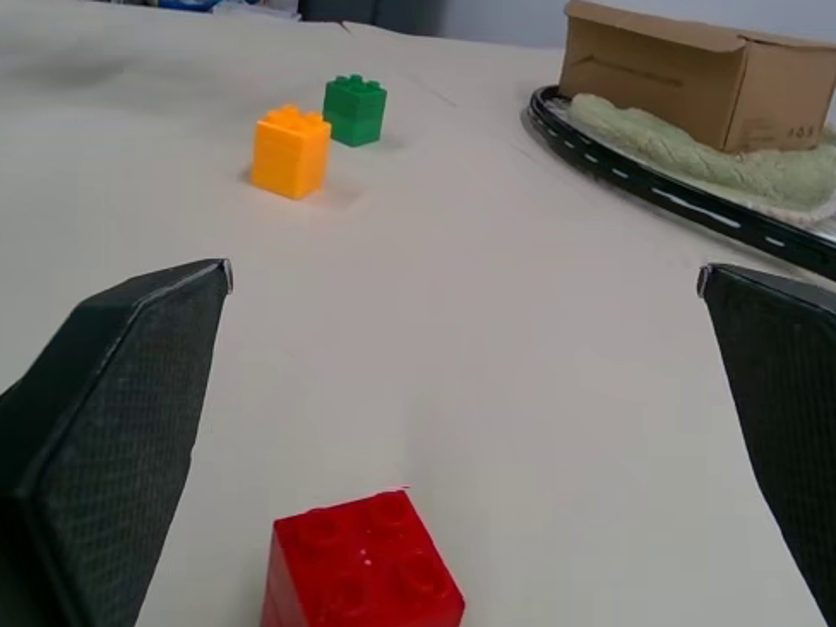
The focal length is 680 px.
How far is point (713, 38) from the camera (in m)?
0.51
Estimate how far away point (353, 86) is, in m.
0.45
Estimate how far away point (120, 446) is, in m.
0.07
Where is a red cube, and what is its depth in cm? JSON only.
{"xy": [364, 581], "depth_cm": 12.6}
